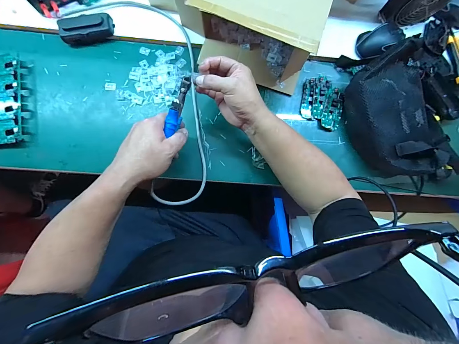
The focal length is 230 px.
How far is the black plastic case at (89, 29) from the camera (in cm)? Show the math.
Opposite edges: (59, 35), (114, 24)
Physical span ≈ 12.0 cm
Span in the image = sqrt((114 - 59)^2 + (35 - 24)^2) = 56 px
Depth = focal length * physical span / span in the image = 230 * 12.0 / 56 = 49.3 cm
